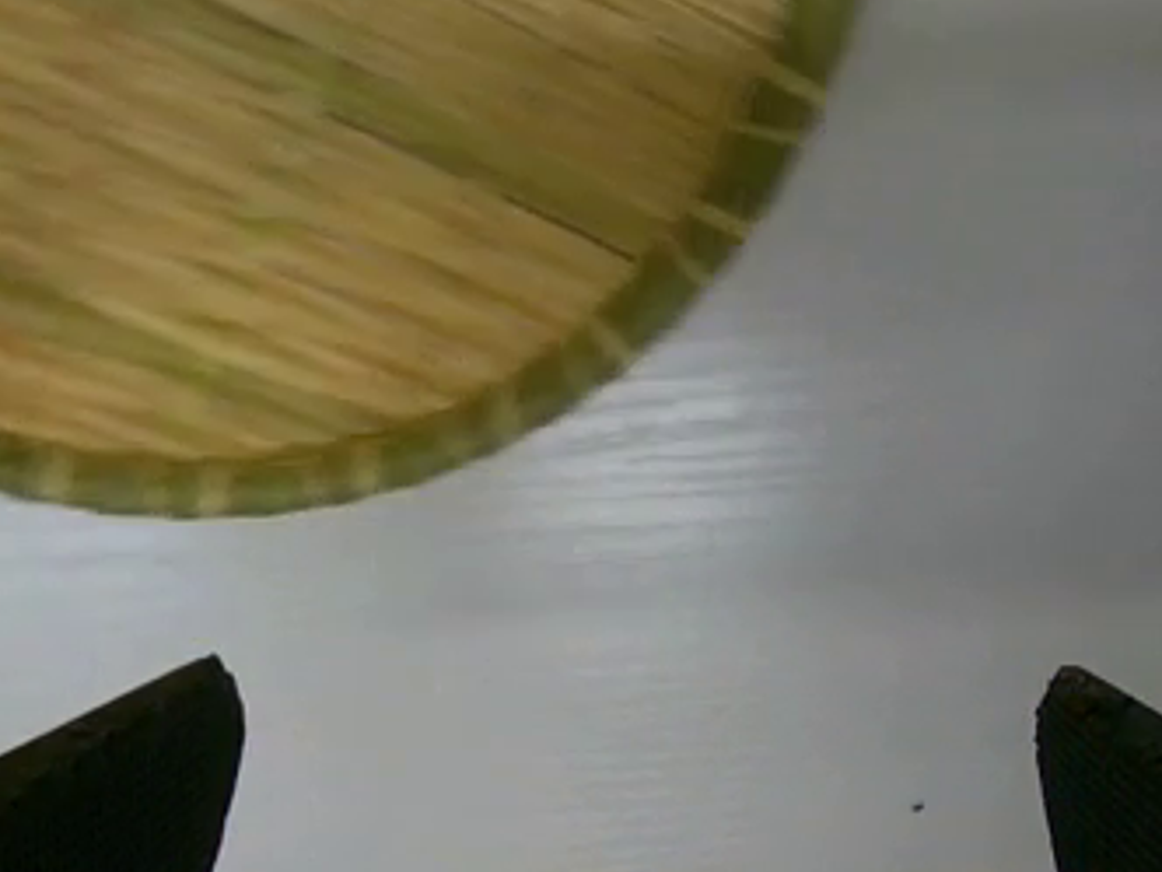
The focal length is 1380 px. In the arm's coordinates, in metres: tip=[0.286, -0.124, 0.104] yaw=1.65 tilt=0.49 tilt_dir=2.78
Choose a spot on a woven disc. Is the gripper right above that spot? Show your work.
Woven disc: at (134, 96)
Where the gripper would land: (542, 419)
Offset right in the image ≈ -0.053 m
Offset up in the image ≈ 0.053 m
Image right, in the arm's axes = (cos(yaw), sin(yaw)) = (cos(1.65), sin(1.65)) = (-0.079, 0.997)
Image up, in the arm's axes = (-sin(yaw), cos(yaw)) = (-0.997, -0.079)
Move = offset right × image right + offset up × image up = -0.053 × (-0.079, 0.997) + 0.053 × (-0.997, -0.079) = (-0.049, -0.057) m
Goal = tip + move = (0.286, -0.124) + (-0.049, -0.057) = (0.237, -0.181) m
Length of the move = √((-0.049)² + (-0.057)²) = 0.075 m
Lined up (within 0.02 m)? 0.075 ≥ 0.02, so no
